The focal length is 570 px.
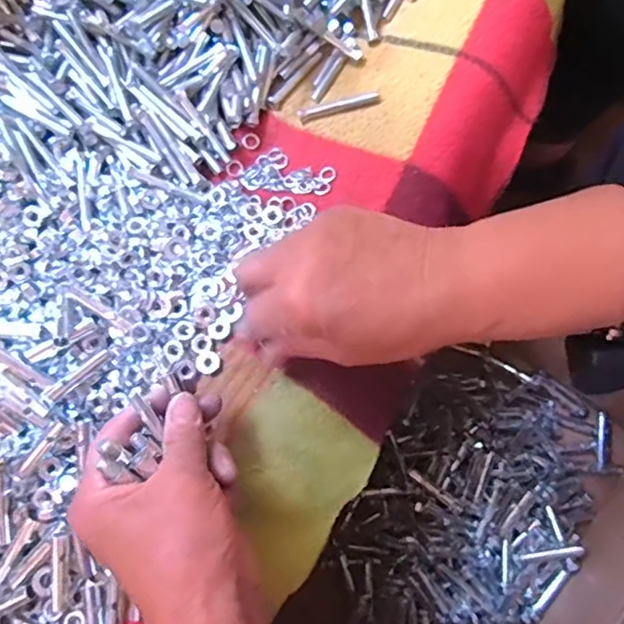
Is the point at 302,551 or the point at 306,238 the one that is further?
the point at 302,551

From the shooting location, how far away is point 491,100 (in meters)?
0.413

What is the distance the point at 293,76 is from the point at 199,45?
0.070 m

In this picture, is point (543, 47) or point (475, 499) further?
point (475, 499)

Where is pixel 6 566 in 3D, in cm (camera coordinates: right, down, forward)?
(-18.7, 15.6, 35.0)

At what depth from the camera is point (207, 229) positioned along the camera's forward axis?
38.8cm

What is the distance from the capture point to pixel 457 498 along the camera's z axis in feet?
1.665

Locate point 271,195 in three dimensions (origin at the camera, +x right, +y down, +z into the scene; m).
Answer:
(-0.028, -0.080, 0.393)

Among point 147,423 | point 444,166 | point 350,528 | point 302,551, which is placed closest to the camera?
point 147,423

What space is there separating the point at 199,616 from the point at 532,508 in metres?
0.357

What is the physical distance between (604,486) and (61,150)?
55.8 cm

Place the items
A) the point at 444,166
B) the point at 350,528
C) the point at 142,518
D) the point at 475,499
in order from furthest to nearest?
1. the point at 350,528
2. the point at 475,499
3. the point at 444,166
4. the point at 142,518

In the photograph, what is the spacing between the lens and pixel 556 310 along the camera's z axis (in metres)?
0.270

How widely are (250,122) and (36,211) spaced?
0.156 m

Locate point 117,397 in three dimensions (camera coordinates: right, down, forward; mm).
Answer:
(-123, 54, 362)

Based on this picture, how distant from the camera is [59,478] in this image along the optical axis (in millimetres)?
355

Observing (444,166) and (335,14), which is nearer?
(444,166)

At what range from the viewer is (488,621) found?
0.497 m

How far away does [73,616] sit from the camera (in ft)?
1.118

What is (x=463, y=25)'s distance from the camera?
0.416 meters

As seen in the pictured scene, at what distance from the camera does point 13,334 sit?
356 mm

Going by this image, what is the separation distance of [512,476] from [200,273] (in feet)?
1.107

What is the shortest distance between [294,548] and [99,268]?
0.216 m
